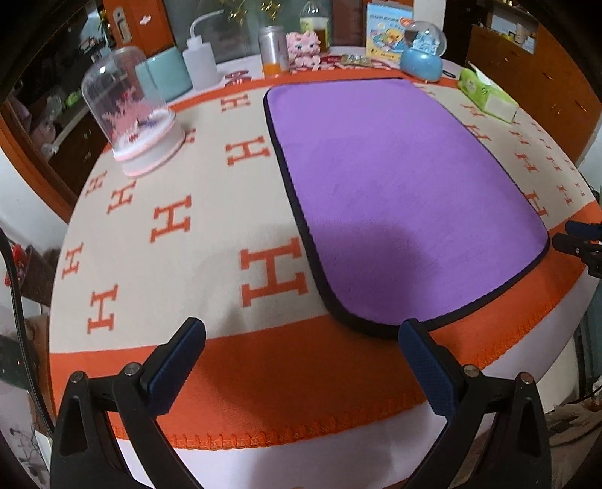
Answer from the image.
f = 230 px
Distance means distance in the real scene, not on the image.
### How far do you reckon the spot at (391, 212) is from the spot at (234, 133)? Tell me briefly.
roughly 21.0 centimetres

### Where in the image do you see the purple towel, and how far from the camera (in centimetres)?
(399, 195), 18.4 centimetres

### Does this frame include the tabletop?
yep

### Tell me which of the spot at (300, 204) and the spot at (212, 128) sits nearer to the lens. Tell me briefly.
The spot at (300, 204) is closer to the camera.

